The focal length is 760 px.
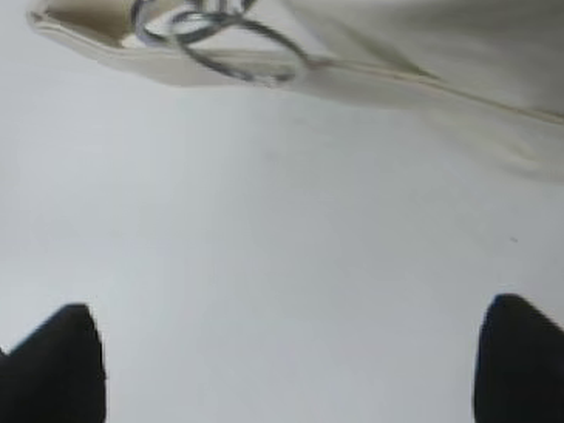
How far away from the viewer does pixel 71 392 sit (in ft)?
0.346

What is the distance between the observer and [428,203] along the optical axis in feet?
0.598

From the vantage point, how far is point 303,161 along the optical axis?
199 millimetres

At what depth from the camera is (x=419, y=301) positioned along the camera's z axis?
0.590ft

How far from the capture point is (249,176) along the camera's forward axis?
205 millimetres

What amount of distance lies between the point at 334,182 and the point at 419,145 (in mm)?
24

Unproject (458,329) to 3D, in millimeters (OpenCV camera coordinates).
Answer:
(41, 27, 175)

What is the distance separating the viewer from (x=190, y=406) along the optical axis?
202 millimetres

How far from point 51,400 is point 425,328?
0.102 m

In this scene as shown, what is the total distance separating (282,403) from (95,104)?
0.109m

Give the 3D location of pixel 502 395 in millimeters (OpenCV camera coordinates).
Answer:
(32, 26, 108)

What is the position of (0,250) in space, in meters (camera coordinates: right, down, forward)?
(-0.093, 0.013, 0.253)

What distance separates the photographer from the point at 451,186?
7.10 inches

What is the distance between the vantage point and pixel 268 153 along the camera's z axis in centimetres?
20.4

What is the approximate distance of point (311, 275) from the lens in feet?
0.632

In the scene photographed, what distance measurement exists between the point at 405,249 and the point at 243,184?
0.049 meters

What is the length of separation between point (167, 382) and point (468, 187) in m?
0.096

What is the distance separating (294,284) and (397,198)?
35 millimetres
